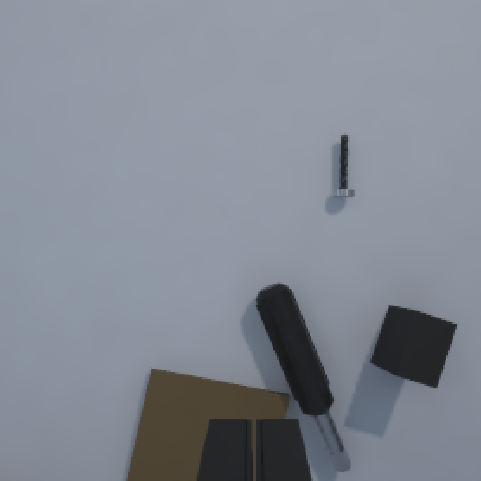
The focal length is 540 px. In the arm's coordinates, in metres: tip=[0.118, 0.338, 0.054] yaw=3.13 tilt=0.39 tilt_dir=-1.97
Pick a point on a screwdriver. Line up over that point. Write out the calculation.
Screwdriver: pixel (301, 365)
Spot straight below the gripper: (214, 362)
Gap right in the image ≈ 0.038 m
Gap up in the image ≈ 0.000 m
Image right, in the arm's axes = (cos(yaw), sin(yaw)) = (cos(3.13), sin(3.13)) = (-1.000, 0.012)
Image up, in the arm's axes = (-sin(yaw), cos(yaw)) = (-0.012, -1.000)
Move = gap right · image right + gap up · image up = 0.038 · (-1.000, 0.012) + 0.000 · (-0.012, -1.000) = (-0.038, 0.000) m
Target = tip + move = (0.118, 0.338) + (-0.038, 0.000) = (0.080, 0.338) m
Distance to move = √((-0.038)² + 0.000²) = 0.038 m
Lined up before the move (within 0.02 m)? 0.038 ≥ 0.02, so no
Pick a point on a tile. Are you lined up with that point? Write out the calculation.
Tile: pixel (182, 436)
Spot straight below the gripper: (214, 362)
Gap right in the image ≈ -0.017 m
Gap up in the image ≈ -0.034 m
Image right, in the arm's axes = (cos(yaw), sin(yaw)) = (cos(3.13), sin(3.13)) = (-1.000, 0.012)
Image up, in the arm's axes = (-sin(yaw), cos(yaw)) = (-0.012, -1.000)
Move = gap right · image right + gap up · image up = -0.017 · (-1.000, 0.012) + (-0.034) · (-0.012, -1.000) = (0.017, 0.034) m
Target = tip + move = (0.118, 0.338) + (0.017, 0.034) = (0.135, 0.372) m
Distance to move = √(0.017² + 0.034²) = 0.038 m
Lined up (within 0.02 m)? 0.038 ≥ 0.02, so no
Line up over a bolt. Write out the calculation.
Bolt: pixel (343, 163)
Spot straight below the gripper: (214, 362)
Gap right in the image ≈ 0.062 m
Gap up in the image ≈ 0.095 m
Image right, in the arm's axes = (cos(yaw), sin(yaw)) = (cos(3.13), sin(3.13)) = (-1.000, 0.012)
Image up, in the arm's axes = (-sin(yaw), cos(yaw)) = (-0.012, -1.000)
Move = gap right · image right + gap up · image up = 0.062 · (-1.000, 0.012) + 0.095 · (-0.012, -1.000) = (-0.063, -0.094) m
Target = tip + move = (0.118, 0.338) + (-0.063, -0.094) = (0.055, 0.244) m
Distance to move = √((-0.063)² + (-0.094)²) = 0.113 m
Lined up before the move (within 0.02 m)? 0.113 ≥ 0.02, so no
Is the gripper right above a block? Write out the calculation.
Block: pixel (414, 345)
Spot straight below the gripper: (214, 362)
Gap right in the image ≈ 0.087 m
Gap up in the image ≈ 0.010 m
Image right, in the arm's axes = (cos(yaw), sin(yaw)) = (cos(3.13), sin(3.13)) = (-1.000, 0.012)
Image up, in the arm's axes = (-sin(yaw), cos(yaw)) = (-0.012, -1.000)
Move = gap right · image right + gap up · image up = 0.087 · (-1.000, 0.012) + 0.010 · (-0.012, -1.000) = (-0.087, -0.009) m
Target = tip + move = (0.118, 0.338) + (-0.087, -0.009) = (0.031, 0.329) m
Distance to move = √((-0.087)² + (-0.009)²) = 0.087 m
Lined up (within 0.02 m)? 0.087 ≥ 0.02, so no
